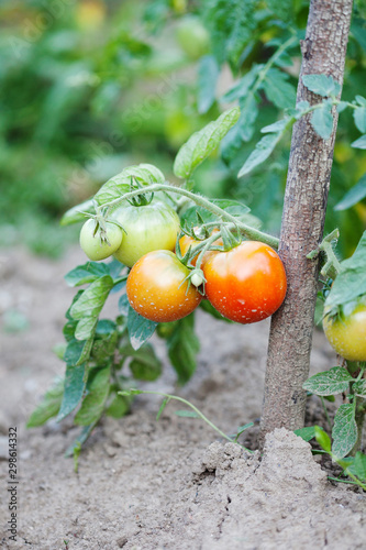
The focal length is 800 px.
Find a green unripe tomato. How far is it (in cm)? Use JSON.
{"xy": [145, 230], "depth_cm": 62.1}
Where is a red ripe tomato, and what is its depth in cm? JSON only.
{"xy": [245, 282], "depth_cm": 58.2}
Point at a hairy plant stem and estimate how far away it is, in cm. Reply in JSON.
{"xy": [202, 204], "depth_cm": 61.9}
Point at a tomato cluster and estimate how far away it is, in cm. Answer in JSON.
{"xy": [173, 279], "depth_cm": 59.4}
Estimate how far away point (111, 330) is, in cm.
74.3
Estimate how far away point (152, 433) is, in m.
0.777
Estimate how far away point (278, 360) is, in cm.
64.1
